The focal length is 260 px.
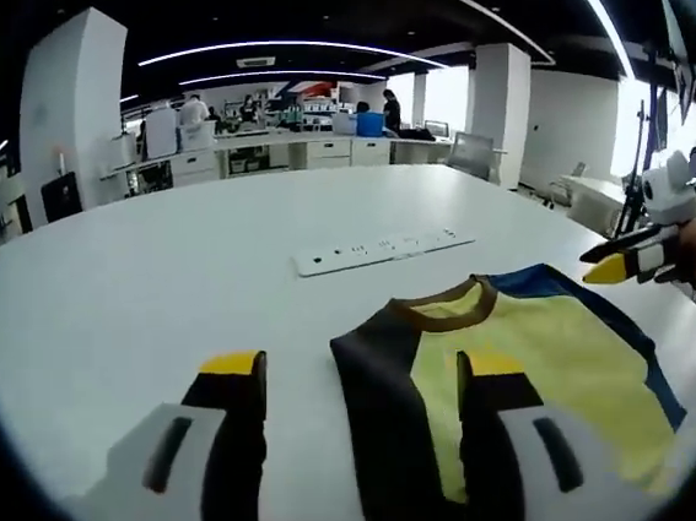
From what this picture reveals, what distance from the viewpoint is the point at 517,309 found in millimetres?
248

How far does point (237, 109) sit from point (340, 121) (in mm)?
3908

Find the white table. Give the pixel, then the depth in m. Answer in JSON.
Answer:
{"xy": [177, 276], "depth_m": 0.310}

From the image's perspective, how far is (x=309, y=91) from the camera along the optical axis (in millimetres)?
5233

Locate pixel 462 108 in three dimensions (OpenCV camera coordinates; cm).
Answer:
(232.0, -309.7, 426.9)

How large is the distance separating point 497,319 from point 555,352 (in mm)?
79

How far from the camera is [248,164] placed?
4.209 m

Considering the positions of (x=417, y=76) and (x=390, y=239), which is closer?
(x=390, y=239)

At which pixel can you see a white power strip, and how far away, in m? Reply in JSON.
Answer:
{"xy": [384, 249], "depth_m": 0.384}

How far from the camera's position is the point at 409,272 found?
332mm

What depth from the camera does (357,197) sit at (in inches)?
23.13

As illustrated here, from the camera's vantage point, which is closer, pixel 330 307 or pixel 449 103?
pixel 330 307

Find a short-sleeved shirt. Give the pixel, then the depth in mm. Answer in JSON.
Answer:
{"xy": [568, 349], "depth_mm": 188}

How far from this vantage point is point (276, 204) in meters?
0.552

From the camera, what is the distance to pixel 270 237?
0.412m

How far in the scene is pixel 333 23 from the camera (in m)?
2.942

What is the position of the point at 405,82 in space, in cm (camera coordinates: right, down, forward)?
(145.3, -457.7, 543.2)

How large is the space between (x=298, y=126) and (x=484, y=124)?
3.594m

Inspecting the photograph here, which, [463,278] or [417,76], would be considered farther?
[417,76]

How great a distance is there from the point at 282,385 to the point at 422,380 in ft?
0.374
